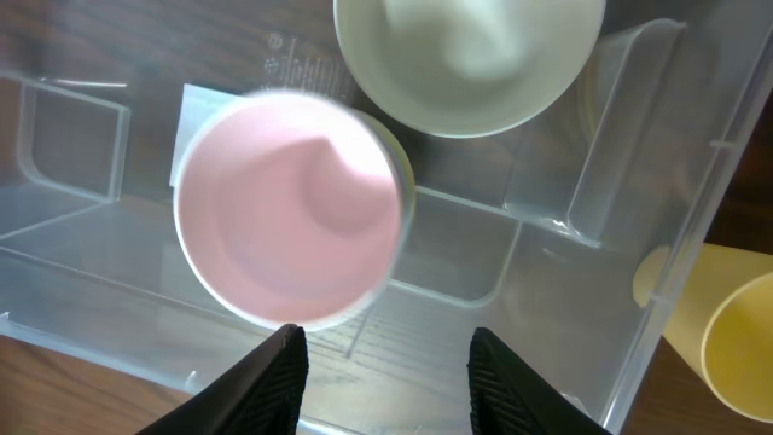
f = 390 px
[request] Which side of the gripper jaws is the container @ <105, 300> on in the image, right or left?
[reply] left
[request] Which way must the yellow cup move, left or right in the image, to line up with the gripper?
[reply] left
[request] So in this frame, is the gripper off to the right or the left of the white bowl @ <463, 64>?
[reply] left
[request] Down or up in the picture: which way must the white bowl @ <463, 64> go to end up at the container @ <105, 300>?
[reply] down
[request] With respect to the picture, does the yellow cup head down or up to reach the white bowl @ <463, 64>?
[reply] up
